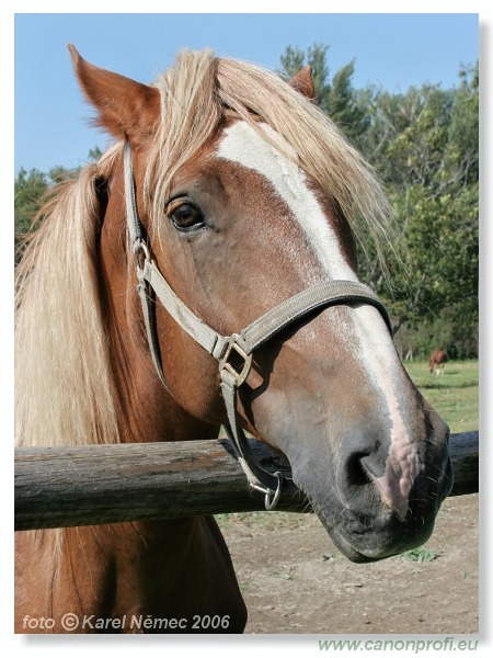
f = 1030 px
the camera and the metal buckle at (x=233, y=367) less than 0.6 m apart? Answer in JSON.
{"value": false}
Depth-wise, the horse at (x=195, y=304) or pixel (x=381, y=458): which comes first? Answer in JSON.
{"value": "pixel (x=381, y=458)"}
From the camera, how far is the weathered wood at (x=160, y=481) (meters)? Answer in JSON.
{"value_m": 1.48}
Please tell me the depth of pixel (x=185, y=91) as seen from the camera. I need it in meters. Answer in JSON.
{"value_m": 1.52}
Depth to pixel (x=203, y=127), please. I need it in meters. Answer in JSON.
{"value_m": 1.47}
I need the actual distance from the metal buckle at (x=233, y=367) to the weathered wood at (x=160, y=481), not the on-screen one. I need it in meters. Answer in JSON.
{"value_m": 0.21}
